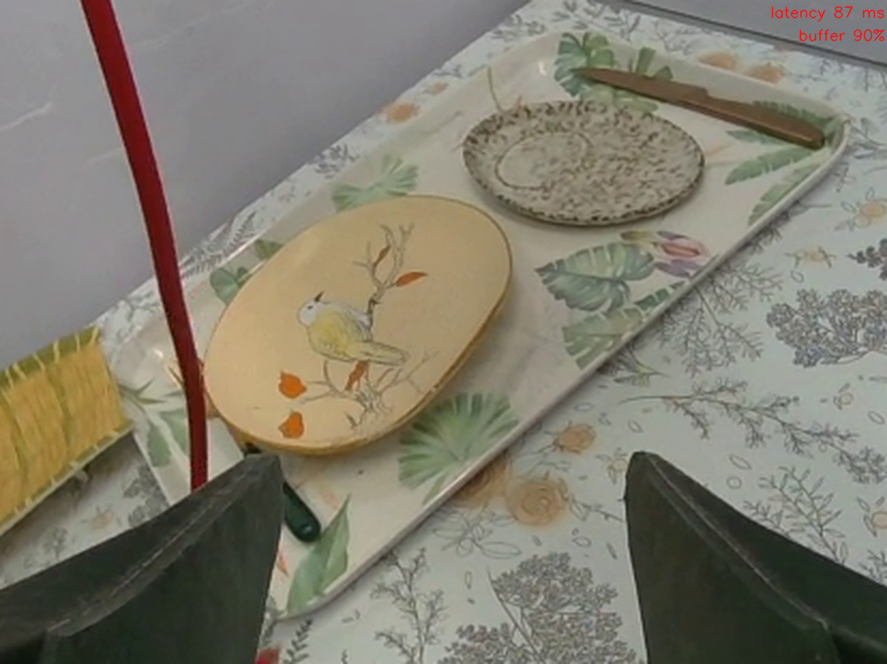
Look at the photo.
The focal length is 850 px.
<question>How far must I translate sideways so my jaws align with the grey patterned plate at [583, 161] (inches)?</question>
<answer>right: 3.2</answer>
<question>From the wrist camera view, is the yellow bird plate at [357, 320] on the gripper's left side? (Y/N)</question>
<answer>Y.</answer>
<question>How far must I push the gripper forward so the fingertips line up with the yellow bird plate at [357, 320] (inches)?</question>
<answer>11.0</answer>
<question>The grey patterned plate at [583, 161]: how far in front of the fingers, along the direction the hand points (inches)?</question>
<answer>15.0</answer>
